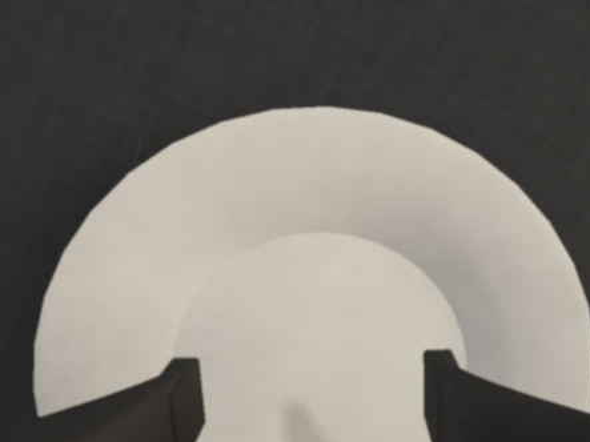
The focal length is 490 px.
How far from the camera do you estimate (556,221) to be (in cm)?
15.8

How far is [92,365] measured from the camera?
162mm

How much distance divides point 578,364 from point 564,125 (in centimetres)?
7.8

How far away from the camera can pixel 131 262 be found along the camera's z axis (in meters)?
0.156

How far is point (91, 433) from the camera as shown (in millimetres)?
74

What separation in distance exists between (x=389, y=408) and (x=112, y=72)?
143 mm

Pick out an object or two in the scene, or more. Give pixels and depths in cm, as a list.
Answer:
- plate (313, 320): 16.4 cm

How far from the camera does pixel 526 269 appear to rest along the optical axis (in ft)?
0.485

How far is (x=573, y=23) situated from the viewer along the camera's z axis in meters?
0.149

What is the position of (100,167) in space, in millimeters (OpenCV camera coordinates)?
(-62, -17, 165)

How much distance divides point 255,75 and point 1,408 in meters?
0.144

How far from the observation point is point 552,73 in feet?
0.497

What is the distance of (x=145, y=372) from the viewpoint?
16.7cm

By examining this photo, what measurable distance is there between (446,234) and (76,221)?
0.120m

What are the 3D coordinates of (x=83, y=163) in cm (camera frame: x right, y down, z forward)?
(-6.7, -1.8, 16.5)
